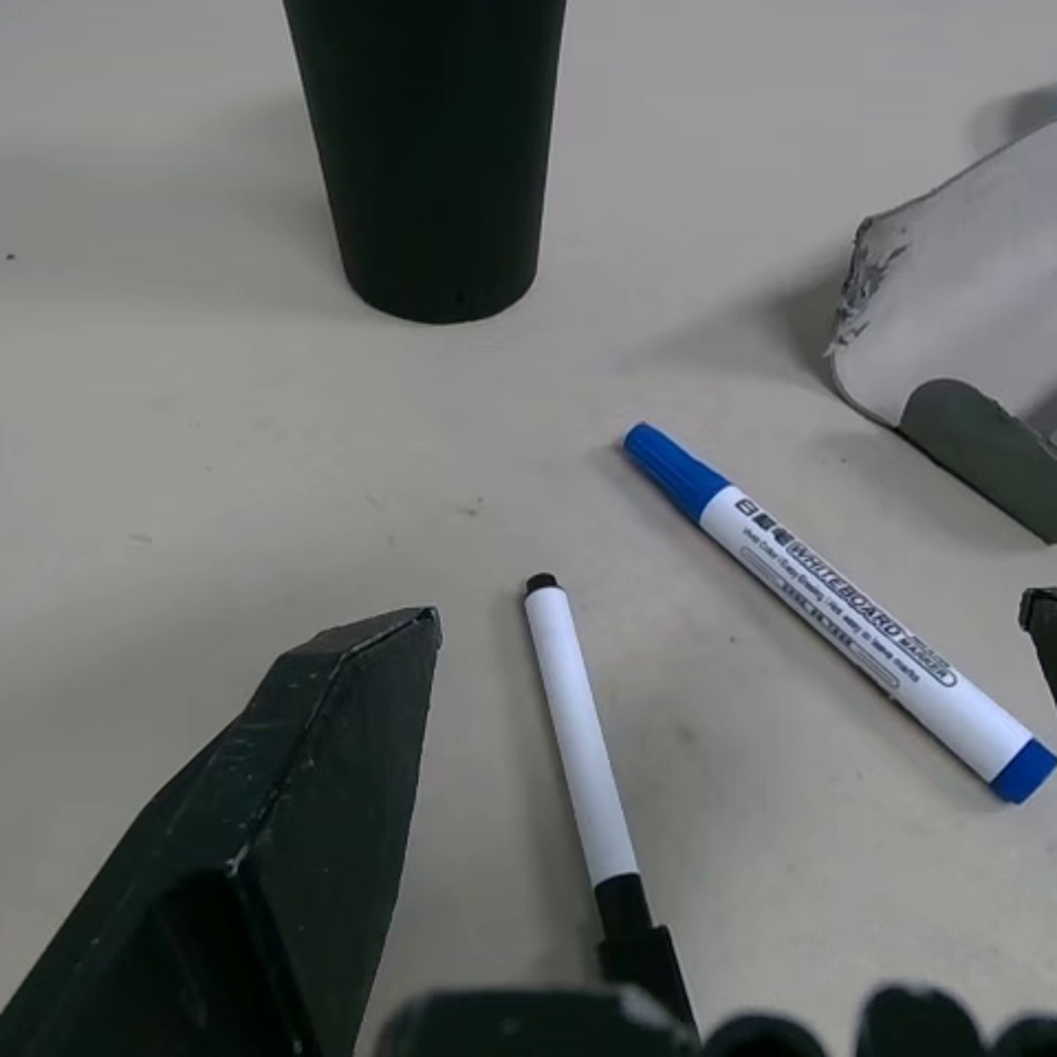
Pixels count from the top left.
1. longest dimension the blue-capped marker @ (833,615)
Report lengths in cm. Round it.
11 centimeters.
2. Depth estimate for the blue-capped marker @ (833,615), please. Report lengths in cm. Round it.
17 centimeters.
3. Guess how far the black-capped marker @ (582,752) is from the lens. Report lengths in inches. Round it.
6 inches.
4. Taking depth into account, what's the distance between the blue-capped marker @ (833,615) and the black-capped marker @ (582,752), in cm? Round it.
6 centimeters.
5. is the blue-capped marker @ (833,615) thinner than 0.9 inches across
Yes.
